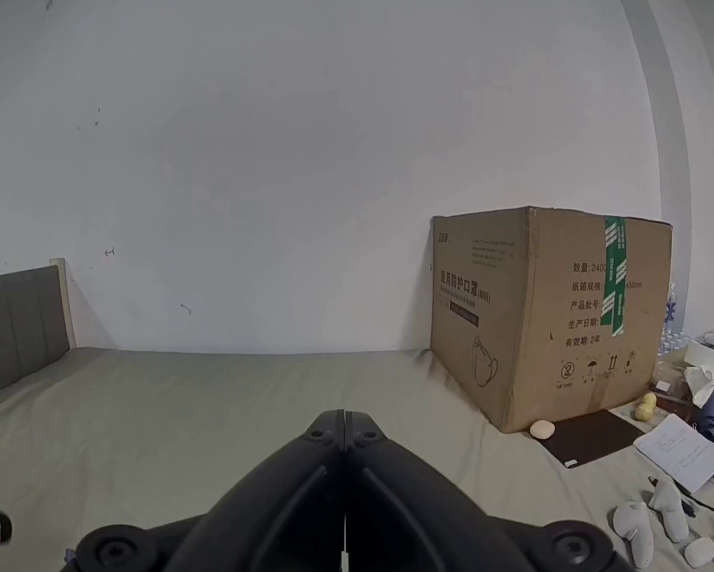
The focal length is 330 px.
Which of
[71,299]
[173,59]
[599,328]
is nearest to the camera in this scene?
[599,328]

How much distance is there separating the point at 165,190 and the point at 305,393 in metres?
0.890

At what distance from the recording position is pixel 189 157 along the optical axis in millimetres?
1058

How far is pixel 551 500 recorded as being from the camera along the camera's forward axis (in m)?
0.428

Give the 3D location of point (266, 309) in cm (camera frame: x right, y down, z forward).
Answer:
(-33.2, 8.7, 117.9)

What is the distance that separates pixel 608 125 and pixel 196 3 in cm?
197.2

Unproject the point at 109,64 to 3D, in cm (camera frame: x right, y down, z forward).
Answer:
(-105.4, -94.7, 93.4)

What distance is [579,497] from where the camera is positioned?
41.9 centimetres

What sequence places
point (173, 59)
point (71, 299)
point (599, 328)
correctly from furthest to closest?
point (71, 299)
point (173, 59)
point (599, 328)

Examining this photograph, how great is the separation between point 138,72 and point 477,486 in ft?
5.627

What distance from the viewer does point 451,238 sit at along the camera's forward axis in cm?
102.0

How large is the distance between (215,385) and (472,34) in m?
1.649

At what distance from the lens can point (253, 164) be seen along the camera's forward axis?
109.3 centimetres

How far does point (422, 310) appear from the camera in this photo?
1250 mm

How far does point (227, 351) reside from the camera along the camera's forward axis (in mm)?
1185

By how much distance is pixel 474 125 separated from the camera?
1149 mm

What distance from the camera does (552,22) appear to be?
1.089m

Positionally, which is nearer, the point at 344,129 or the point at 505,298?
the point at 505,298

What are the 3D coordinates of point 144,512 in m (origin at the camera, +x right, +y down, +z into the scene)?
(-0.339, 0.373, 0.381)

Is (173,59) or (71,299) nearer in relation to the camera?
(173,59)

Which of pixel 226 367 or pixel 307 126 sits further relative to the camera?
pixel 307 126

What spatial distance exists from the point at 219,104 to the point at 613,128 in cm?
179.9

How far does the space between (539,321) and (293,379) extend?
693 millimetres
